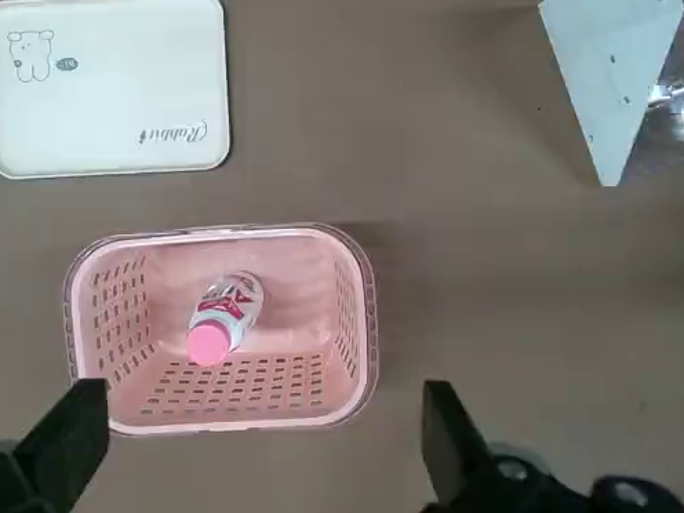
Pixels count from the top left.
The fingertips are 20 inches off the tabletop.
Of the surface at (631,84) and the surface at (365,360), the surface at (365,360) is higher.
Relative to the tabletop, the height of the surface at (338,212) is 0 inches.
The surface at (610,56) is 4 inches above the tabletop.
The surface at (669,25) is 8 inches above the tabletop.
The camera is 26 inches above the tabletop.
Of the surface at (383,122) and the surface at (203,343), the surface at (203,343) is higher.
